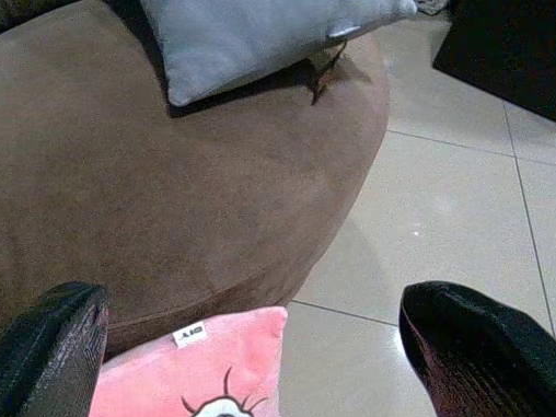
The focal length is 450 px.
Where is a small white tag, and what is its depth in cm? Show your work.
Pixel: (194, 333)
Endpoints: (175, 341), (204, 329)
Size in pixels = sqrt((204 - 175)**2 + (341 - 329)**2) = 31 px
Physical size ~ 2.9 cm
Depth = focal length * physical size / size in pixels = 450 * 2.9 / 31 = 42.1 cm
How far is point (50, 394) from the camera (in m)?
0.070
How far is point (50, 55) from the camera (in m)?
0.569
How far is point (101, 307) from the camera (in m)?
0.102
